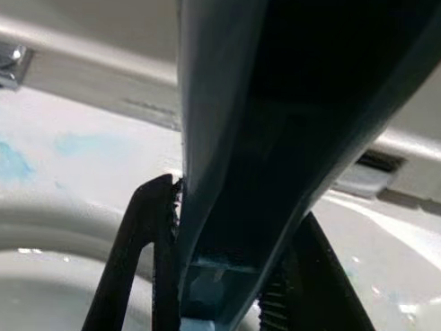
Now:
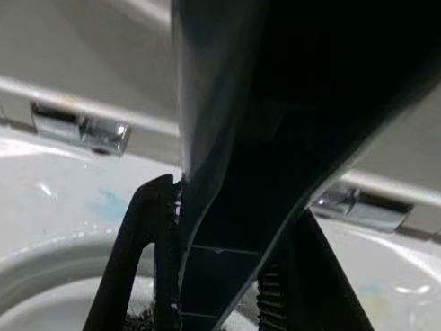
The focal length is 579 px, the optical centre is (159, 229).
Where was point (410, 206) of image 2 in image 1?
[400, 162]
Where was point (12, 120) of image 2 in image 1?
out of view
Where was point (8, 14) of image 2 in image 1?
out of view
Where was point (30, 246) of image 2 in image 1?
out of view
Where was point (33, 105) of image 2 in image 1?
out of view
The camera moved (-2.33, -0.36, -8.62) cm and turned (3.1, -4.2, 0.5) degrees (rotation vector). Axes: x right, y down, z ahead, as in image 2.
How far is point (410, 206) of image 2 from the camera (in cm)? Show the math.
In image 1: (400, 162)
Lens distortion: small
Without the rotation = (400, 162) rotated by (-3.1, 4.2, -0.5) degrees = (450, 190)
Disparity in x = 450 − 410 = 40 px
Pixels from centre = 450 − 159 = 291 px
Depth = (focal length × move right − pixels from centre × move ahead) / disparity = (579 × (-2.33) − 291 × (-8.62)) / 40 = (-1349.07 − (-2508.42)) / 40 = 1159.35 / 40 = 29.0 cm
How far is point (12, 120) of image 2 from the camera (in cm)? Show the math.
In image 1: out of view, so can't triangulate
Depth ≈ 36.7 cm
